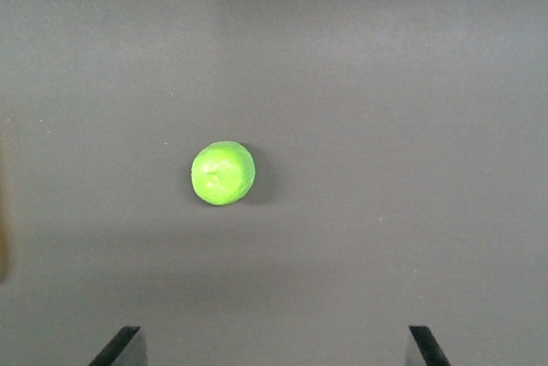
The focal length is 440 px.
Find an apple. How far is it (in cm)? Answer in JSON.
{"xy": [224, 173], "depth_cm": 49.3}
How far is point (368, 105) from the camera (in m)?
0.549
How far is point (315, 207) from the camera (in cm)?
57.5
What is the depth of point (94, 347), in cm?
62.0
